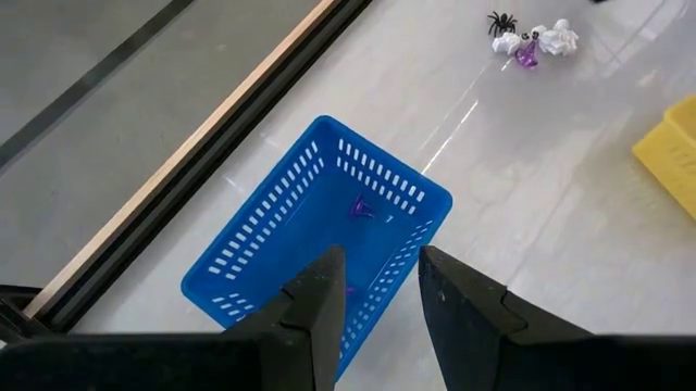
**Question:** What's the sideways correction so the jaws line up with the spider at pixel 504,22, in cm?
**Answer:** It comes to 13.9 centimeters right.

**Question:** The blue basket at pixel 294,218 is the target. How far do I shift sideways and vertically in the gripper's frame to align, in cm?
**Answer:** The gripper should go 5.7 centimeters left and 5.7 centimeters down.

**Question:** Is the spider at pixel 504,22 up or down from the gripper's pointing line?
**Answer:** For pointing at the spider at pixel 504,22, the required vertical shift in the gripper frame is up.

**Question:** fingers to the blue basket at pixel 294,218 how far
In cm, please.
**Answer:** 18.6 centimeters, roughly.

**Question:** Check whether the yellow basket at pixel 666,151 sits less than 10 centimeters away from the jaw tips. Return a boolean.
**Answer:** False

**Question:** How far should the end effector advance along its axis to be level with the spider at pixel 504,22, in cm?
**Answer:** It's 28.6 centimeters.

